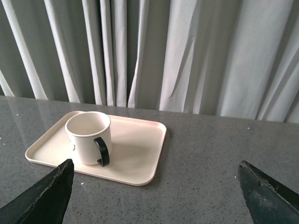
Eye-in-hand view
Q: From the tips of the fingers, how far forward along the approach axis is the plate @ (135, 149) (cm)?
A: ~30.3 cm
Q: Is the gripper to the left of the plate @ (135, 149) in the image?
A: No
